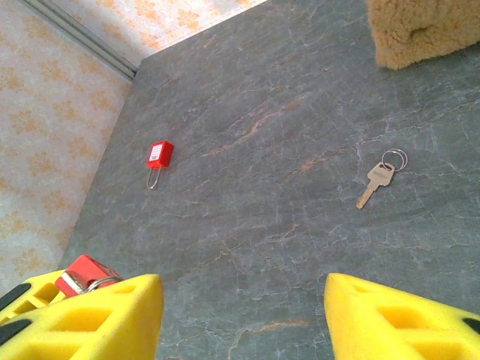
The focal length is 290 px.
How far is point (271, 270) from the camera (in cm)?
32.2
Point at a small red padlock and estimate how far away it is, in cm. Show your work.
Position in the image: (160, 151)
Edges: (150, 188), (164, 141)
Span in pixels = sqrt((164 - 150)**2 + (188 - 141)**2) = 49 px
Physical span ~ 8.9 cm
Depth = focal length * physical span / span in pixels = 290 * 8.9 / 49 = 52.7 cm
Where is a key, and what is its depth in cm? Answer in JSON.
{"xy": [380, 176], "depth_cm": 28.9}
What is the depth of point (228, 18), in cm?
59.5
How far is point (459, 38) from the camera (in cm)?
26.8
